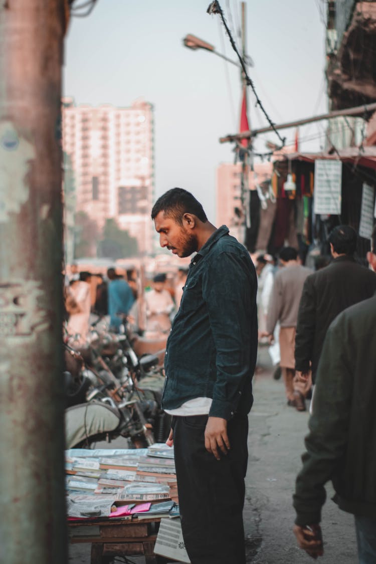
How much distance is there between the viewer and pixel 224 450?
2.99 metres

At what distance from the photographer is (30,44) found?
1931mm

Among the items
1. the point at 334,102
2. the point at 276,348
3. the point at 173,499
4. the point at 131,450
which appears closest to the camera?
the point at 173,499

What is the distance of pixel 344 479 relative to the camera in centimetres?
230

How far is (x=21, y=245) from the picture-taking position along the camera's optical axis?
6.33ft

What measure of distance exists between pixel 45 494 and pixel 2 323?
1.57ft

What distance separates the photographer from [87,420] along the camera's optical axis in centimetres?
551

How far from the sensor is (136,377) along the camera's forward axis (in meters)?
7.21

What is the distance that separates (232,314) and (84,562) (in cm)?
248

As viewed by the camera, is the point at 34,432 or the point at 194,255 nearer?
the point at 34,432

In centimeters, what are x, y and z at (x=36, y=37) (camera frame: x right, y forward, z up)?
(-41, 194, 65)

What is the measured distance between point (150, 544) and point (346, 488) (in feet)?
6.25

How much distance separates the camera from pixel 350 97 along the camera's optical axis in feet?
51.4

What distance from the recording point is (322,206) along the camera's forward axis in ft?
30.9

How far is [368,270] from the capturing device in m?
6.24

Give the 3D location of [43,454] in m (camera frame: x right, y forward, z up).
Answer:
(-0.39, 1.96, -0.47)

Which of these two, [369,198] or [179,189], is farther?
[369,198]

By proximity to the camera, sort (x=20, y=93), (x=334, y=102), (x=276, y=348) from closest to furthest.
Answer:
(x=20, y=93), (x=276, y=348), (x=334, y=102)

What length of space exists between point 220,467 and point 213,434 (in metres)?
0.21

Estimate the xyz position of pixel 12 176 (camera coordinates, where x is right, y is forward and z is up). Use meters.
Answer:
(-0.47, 1.92, 0.28)

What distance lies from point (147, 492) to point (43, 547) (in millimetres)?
2215

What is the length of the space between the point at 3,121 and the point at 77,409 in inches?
154

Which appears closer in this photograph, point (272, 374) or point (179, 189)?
point (179, 189)
